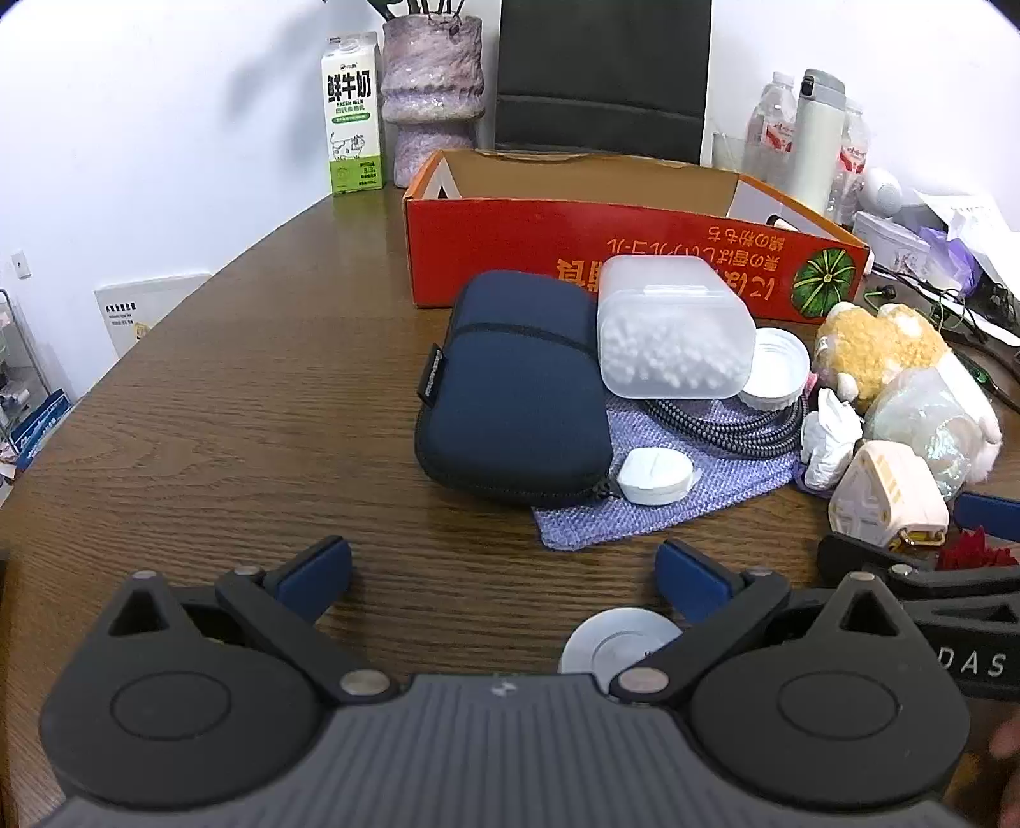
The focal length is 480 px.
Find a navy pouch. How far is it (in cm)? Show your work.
Pixel: (517, 389)
Opposite edges: (420, 380), (606, 397)
Size in pixels = √((606 - 420)² + (397 - 380)²) = 187 px
Actual size ≈ 7.1 cm
Distance = focal length · actual size / size in pixels = 480 · 7.1 / 187 = 18.2 cm
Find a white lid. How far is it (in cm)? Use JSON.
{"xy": [775, 370], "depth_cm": 19.4}
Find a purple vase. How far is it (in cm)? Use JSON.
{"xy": [434, 96], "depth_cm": 46.1}
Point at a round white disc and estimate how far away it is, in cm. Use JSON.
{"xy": [616, 644], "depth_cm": 13.0}
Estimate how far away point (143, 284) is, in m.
0.779
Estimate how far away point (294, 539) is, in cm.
16.1
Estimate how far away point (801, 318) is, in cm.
29.9
